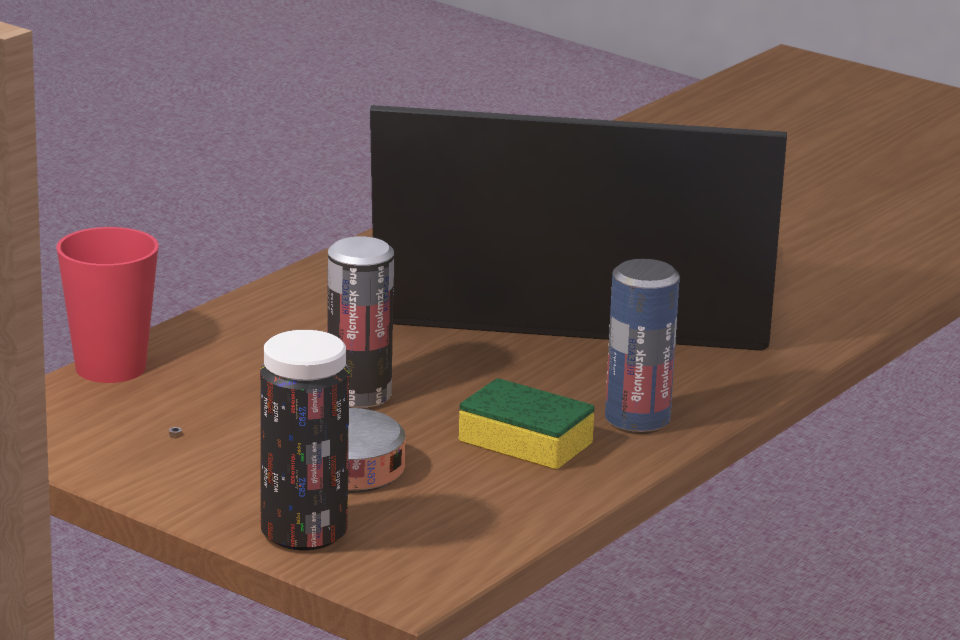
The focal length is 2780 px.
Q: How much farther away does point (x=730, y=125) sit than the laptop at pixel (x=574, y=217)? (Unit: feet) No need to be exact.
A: Estimated 2 feet.
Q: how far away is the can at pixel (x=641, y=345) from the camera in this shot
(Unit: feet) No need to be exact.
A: 7 feet or so.
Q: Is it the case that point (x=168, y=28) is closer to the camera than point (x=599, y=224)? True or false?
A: False
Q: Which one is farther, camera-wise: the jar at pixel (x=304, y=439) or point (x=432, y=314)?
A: Probably point (x=432, y=314).
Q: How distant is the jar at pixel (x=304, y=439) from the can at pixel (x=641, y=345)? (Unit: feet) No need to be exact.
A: ~1 foot
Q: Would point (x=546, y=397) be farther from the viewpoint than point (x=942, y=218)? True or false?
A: False
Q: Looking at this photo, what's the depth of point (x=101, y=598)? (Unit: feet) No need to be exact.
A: Roughly 11 feet from the viewpoint.
